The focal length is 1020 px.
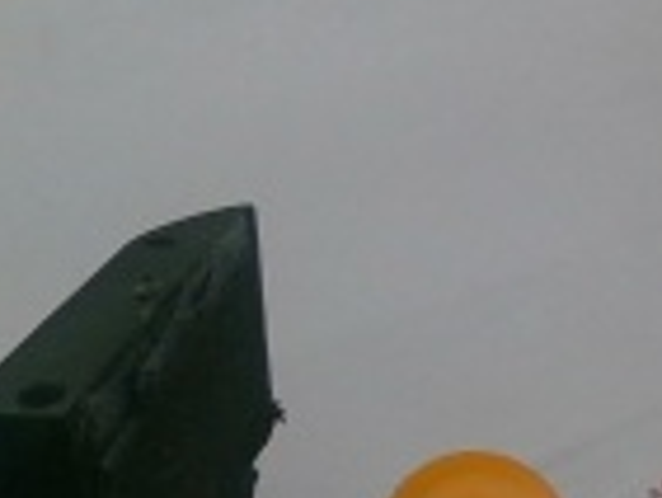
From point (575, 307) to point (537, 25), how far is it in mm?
141

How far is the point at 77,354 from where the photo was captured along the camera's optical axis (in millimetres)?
73

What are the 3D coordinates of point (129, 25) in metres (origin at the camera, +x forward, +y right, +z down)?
(0.386, -0.070, -0.080)

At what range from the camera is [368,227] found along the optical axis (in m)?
0.312

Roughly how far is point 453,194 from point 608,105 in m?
0.074

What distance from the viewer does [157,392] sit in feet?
0.244

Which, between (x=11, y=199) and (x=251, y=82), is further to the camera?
(x=251, y=82)

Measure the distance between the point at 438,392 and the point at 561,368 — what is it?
0.112ft

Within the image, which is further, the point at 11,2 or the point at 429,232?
the point at 11,2

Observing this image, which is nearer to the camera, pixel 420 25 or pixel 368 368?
pixel 368 368

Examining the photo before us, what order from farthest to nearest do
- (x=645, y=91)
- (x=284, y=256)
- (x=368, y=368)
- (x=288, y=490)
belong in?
(x=645, y=91) > (x=284, y=256) > (x=368, y=368) > (x=288, y=490)

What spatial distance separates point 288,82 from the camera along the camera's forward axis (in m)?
0.362

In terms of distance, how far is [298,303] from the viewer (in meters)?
0.292

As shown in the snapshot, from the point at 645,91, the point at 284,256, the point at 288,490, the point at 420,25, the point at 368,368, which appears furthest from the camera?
the point at 420,25

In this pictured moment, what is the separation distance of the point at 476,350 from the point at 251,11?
0.175m

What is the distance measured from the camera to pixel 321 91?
35.8cm

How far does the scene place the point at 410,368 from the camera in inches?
10.77

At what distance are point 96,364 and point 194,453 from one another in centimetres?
1.3

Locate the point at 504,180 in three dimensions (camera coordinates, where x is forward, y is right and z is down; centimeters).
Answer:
(32.4, 5.6, -2.2)

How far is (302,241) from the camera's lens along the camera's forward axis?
30.8 centimetres

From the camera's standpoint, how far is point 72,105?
0.354m

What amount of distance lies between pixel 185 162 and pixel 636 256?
14.3 centimetres

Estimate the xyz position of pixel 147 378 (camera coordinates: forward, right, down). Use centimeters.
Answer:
(7.4, -1.2, 0.9)
